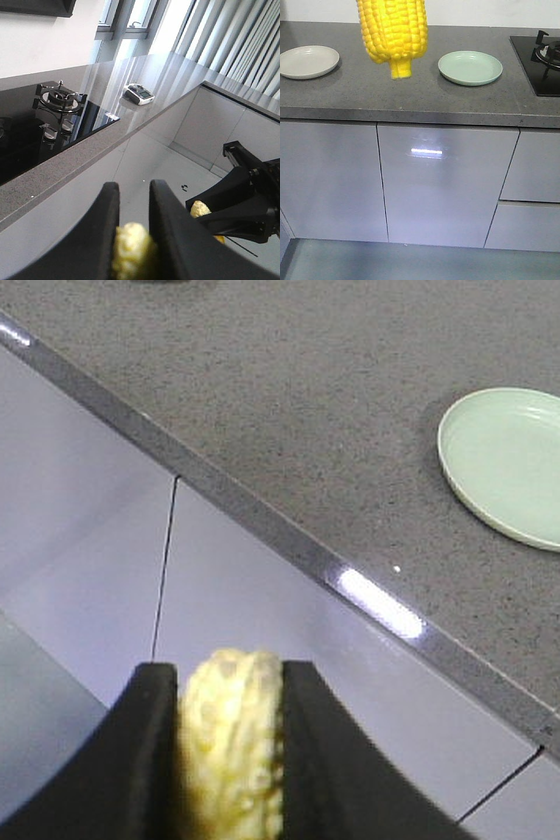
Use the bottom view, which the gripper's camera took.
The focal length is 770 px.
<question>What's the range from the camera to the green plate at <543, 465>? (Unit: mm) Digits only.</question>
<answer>737</answer>
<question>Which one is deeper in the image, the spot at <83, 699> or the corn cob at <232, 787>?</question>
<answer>spot at <83, 699></answer>
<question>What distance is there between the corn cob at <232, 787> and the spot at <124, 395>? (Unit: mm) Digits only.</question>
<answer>648</answer>
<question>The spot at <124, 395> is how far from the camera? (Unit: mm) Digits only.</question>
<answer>709</answer>
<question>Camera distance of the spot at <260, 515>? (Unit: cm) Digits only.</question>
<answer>66.4</answer>
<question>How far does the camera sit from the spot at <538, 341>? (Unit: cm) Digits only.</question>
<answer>86.5</answer>
